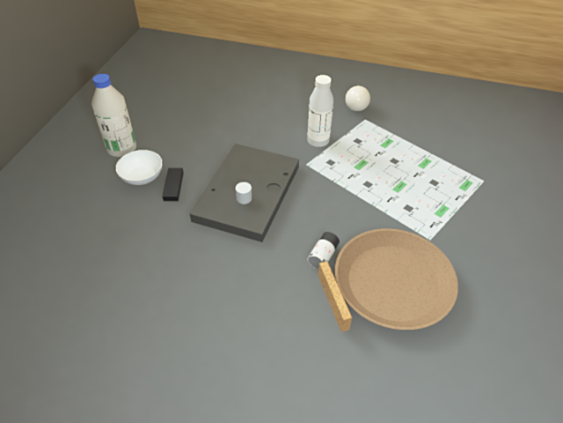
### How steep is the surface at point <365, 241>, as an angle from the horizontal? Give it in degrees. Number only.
42

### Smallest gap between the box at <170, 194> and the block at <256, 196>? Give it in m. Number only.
0.046

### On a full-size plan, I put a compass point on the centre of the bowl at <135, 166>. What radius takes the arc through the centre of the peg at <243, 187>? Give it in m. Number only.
0.226

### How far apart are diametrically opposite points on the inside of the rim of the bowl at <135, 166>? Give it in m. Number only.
0.087

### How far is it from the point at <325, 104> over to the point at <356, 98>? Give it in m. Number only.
0.155

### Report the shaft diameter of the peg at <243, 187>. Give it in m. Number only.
0.029

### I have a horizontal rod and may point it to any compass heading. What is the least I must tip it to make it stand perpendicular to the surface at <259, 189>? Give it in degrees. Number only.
90

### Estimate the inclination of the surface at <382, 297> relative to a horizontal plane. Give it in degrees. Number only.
0

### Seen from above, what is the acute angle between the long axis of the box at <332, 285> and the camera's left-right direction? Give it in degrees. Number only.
74

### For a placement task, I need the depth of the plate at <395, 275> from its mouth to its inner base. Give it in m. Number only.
0.019

